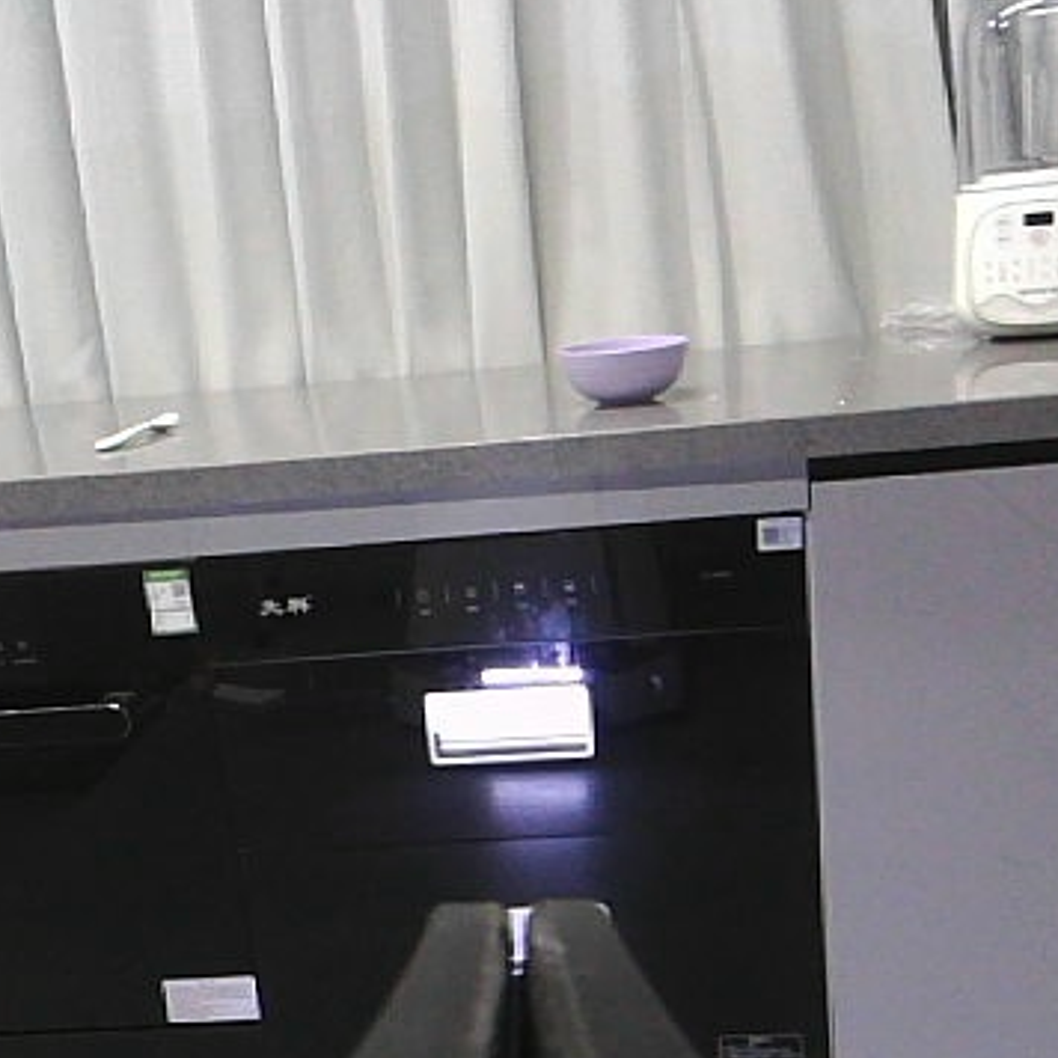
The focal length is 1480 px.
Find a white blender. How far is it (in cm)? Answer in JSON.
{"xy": [1053, 117], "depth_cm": 162.7}
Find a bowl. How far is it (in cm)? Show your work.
Position in the image: (613, 370)
Opposite edges: (570, 374), (679, 367)
Span in pixels = sqrt((679 - 570)^2 + (374 - 367)^2) = 109 px
Real span: about 10.7 cm
Distance from the camera = focal length * real span / span in pixels = 1480 * 10.7 / 109 = 145.3 cm
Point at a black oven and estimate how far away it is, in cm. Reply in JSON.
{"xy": [96, 839], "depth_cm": 150.5}
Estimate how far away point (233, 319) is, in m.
1.957
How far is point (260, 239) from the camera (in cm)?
193.8
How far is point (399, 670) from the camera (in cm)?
142.6
